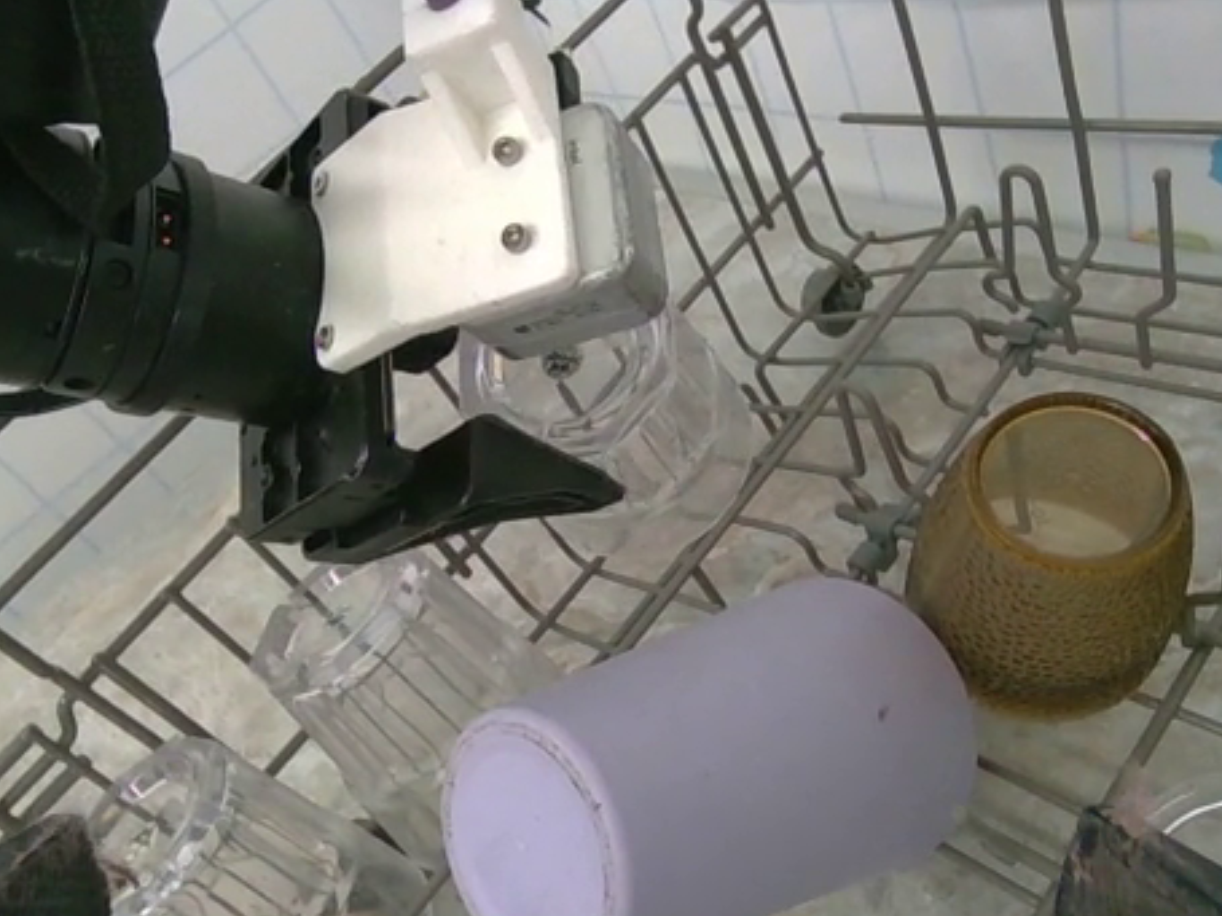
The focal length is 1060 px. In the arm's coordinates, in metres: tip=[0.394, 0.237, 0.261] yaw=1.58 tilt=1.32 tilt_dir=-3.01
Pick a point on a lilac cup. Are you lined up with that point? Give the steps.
Lilac cup: at (734, 756)
Spot straight below the gripper: below the picture
Gap right in the picture ≈ -0.014 m
Gap up in the picture ≈ 0.081 m
Picture right, in the arm's axes = (cos(yaw), sin(yaw)) = (cos(1.58), sin(1.58)) = (-0.009, 1.000)
Picture up, in the arm's axes = (-sin(yaw), cos(yaw)) = (-1.000, -0.009)
Move = gap right · picture right + gap up · picture up = -0.014 · (-0.009, 1.000) + 0.081 · (-1.000, -0.009) = (-0.081, -0.015) m
Target = tip + move = (0.394, 0.237) + (-0.081, -0.015) = (0.313, 0.222) m
Distance to move = √((-0.081)² + (-0.015)²) = 0.082 m
Lined up (within 0.02 m)? 0.082 ≥ 0.02, so no
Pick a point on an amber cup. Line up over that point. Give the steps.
Amber cup: at (1046, 546)
Spot straight below the gripper: below the picture
Gap right in the picture ≈ 0.063 m
Gap up in the picture ≈ 0.134 m
Picture right, in the arm's axes = (cos(yaw), sin(yaw)) = (cos(1.58), sin(1.58)) = (-0.009, 1.000)
Picture up, in the arm's axes = (-sin(yaw), cos(yaw)) = (-1.000, -0.009)
Move = gap right · picture right + gap up · picture up = 0.063 · (-0.009, 1.000) + 0.134 · (-1.000, -0.009) = (-0.135, 0.062) m
Target = tip + move = (0.394, 0.237) + (-0.135, 0.062) = (0.259, 0.299) m
Distance to move = √((-0.135)² + 0.062²) = 0.149 m
Lined up to begin with (within 0.02 m)? 0.149 ≥ 0.02, so no
